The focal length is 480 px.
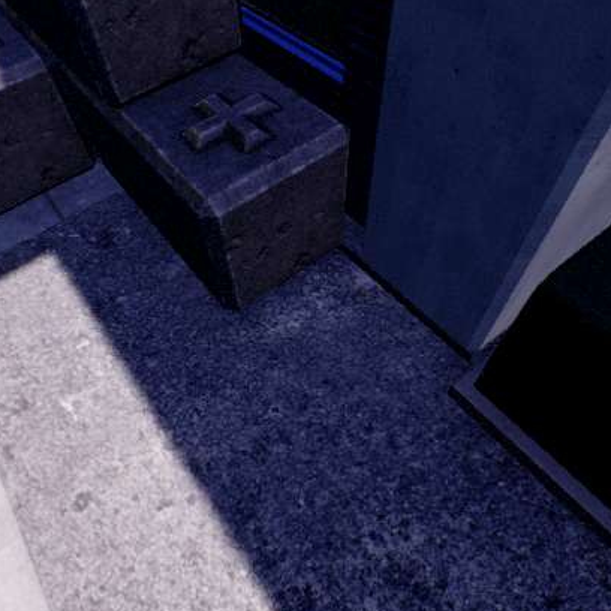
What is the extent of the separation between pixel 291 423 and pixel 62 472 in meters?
1.36

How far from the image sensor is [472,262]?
2.51 m

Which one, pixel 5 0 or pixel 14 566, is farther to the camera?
pixel 5 0

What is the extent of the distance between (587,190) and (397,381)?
4.67 ft

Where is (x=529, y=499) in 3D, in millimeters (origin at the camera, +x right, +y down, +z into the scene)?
(1131, 994, 2619)

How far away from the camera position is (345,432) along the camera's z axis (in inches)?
111

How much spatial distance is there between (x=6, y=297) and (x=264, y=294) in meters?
1.97

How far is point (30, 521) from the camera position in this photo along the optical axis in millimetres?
2525

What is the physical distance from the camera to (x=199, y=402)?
2.91 metres

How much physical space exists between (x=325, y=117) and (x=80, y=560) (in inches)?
106

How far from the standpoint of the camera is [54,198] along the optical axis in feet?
12.8

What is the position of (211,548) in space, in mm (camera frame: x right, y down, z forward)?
(-495, 1259, 2468)

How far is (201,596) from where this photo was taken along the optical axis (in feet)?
7.72

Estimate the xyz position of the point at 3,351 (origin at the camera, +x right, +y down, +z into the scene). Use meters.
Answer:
(-2.09, 0.32, 3.11)

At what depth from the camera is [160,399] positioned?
2919 millimetres

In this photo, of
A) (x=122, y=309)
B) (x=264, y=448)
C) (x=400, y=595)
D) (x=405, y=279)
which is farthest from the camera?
(x=122, y=309)

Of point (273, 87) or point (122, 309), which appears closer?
point (273, 87)

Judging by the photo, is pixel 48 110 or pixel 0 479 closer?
pixel 0 479

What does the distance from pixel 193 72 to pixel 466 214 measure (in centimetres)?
185

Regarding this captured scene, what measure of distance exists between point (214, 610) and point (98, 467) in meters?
1.00

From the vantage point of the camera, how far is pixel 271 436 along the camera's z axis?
9.16ft

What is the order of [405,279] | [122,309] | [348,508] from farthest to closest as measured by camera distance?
[122,309], [405,279], [348,508]

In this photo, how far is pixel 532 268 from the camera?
2402 mm
